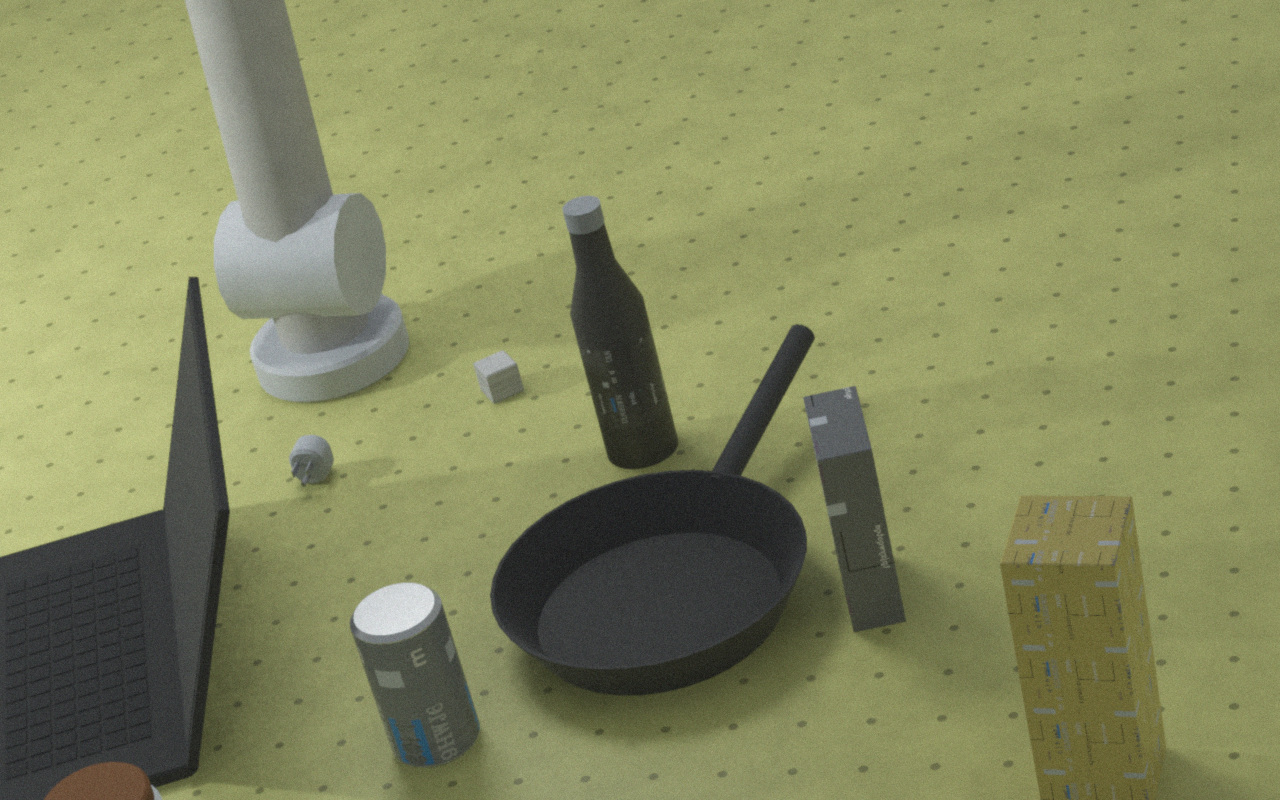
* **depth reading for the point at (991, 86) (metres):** 2.59
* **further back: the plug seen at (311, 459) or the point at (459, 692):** plug seen at (311, 459)
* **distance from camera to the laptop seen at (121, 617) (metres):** 2.12
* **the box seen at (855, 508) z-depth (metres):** 1.87
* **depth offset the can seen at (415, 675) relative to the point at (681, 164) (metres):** -0.74
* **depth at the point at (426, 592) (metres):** 1.86
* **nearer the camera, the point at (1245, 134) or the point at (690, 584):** point at (690, 584)
